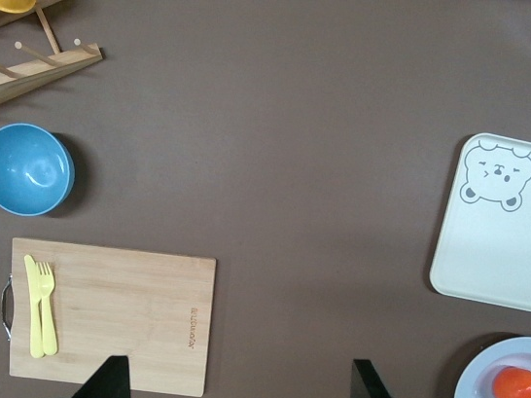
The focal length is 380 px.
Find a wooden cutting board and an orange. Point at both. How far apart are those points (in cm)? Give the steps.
Wooden cutting board: pixel (139, 306), depth ≈ 61.8 cm
Orange: pixel (519, 389), depth ≈ 58.9 cm
Offset in the image plane ≈ 62.1 cm
Depth offset = 61.8 - 58.9 = 2.9 cm
Straight-line distance = √(offset in the image plane² + depth offset²) = √(62.1² + 2.9²) = 62.2 cm
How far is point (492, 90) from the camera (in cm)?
58.9
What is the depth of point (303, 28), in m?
0.575
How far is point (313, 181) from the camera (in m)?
0.605
